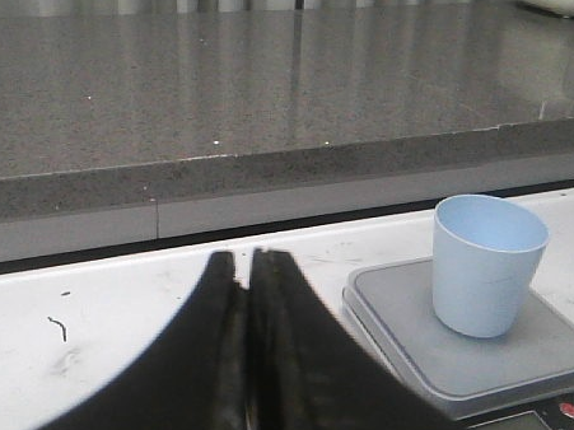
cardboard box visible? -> no
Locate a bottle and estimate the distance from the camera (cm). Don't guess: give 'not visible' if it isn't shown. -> not visible
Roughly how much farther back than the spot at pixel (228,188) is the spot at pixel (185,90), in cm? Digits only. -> 13.5
